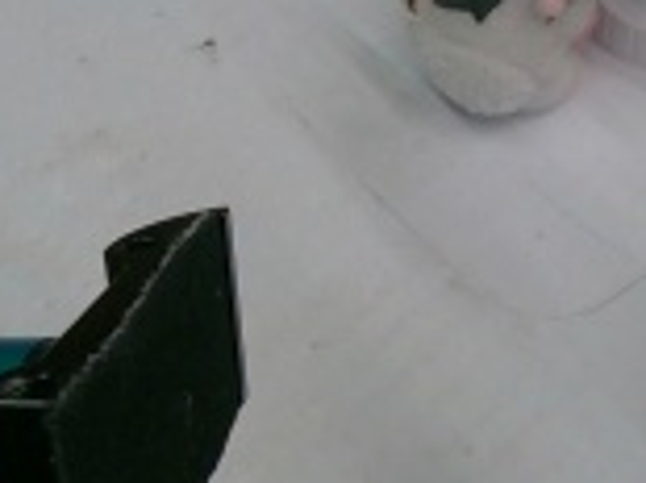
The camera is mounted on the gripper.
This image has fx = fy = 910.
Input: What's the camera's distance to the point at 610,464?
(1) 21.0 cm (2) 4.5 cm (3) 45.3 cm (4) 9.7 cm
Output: (1)
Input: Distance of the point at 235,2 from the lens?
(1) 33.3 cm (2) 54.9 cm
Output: (1)
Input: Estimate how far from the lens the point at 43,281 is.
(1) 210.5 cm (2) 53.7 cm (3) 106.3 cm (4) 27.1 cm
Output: (4)
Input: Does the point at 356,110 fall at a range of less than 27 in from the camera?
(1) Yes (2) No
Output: (1)
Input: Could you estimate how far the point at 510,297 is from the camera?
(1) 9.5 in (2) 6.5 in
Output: (1)
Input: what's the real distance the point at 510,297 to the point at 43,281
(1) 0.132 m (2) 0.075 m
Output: (1)
